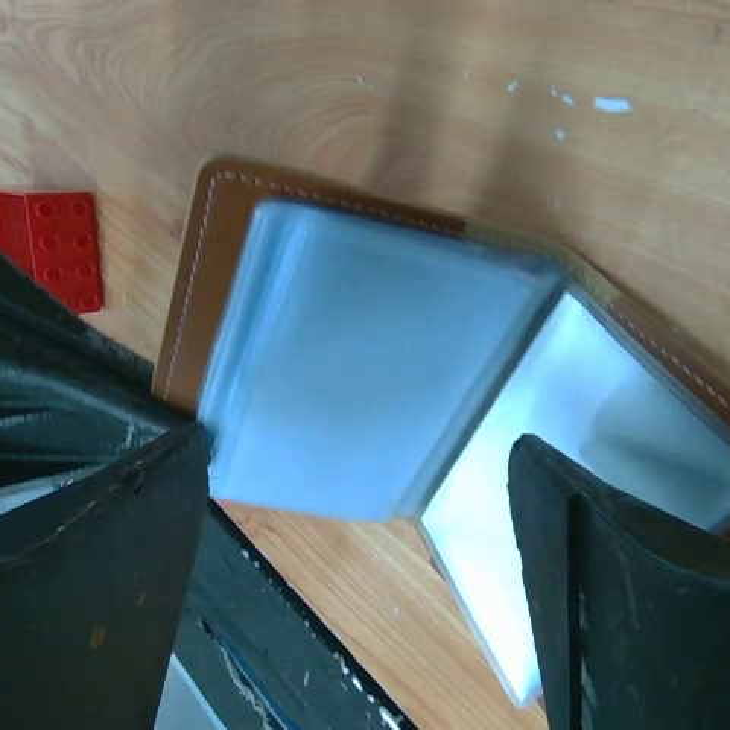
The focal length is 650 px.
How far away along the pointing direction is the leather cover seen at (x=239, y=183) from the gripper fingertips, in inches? Approximately 1.0 inches
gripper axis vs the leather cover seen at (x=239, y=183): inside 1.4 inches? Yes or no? No
